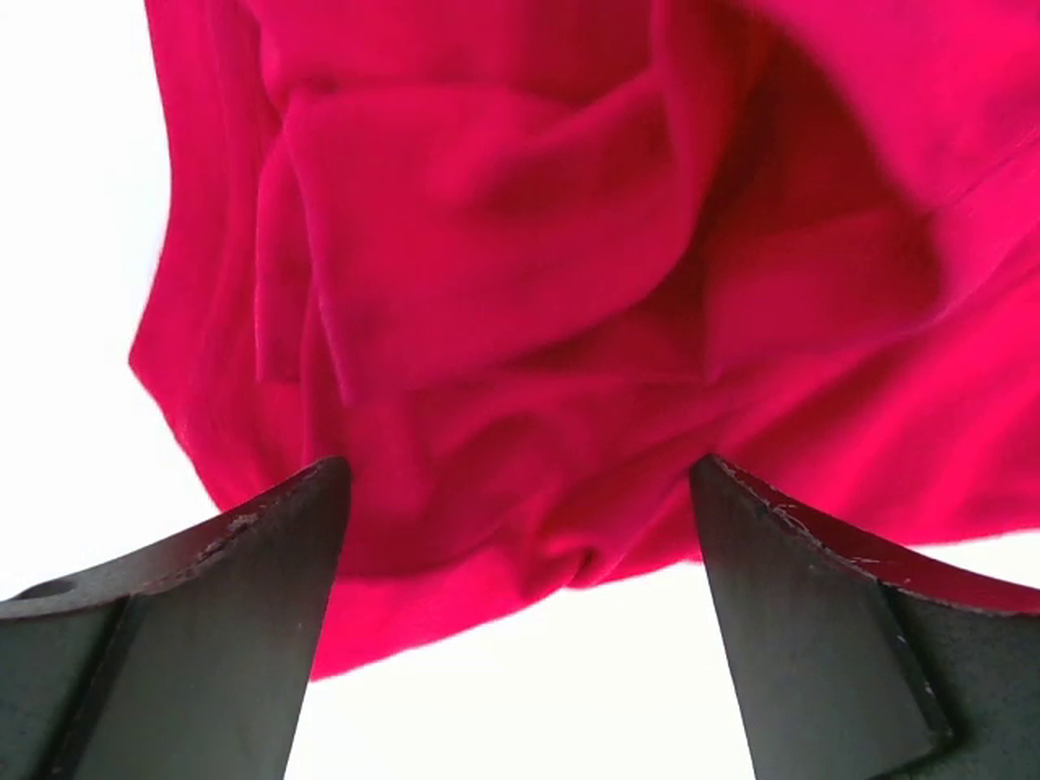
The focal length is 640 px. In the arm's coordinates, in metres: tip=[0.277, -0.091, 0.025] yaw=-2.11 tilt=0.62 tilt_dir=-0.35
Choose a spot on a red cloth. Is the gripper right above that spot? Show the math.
Red cloth: pixel (517, 255)
Going straight down, the gripper lands at: (523, 456)
Gap right in the image ≈ 0.001 m
Gap up in the image ≈ 0.049 m
Image right, in the arm's axes = (cos(yaw), sin(yaw)) = (cos(-2.11), sin(-2.11)) = (-0.513, -0.858)
Image up, in the arm's axes = (-sin(yaw), cos(yaw)) = (0.858, -0.513)
Move = gap right * image right + gap up * image up = 0.001 * (-0.513, -0.858) + 0.049 * (0.858, -0.513) = (0.042, -0.026) m
Goal = tip + move = (0.277, -0.091) + (0.042, -0.026) = (0.319, -0.117) m
Distance to move = sqrt(0.042^2 + (-0.026)^2) = 0.049 m
Lined up (within 0.02 m)? 0.049 >= 0.02, so no
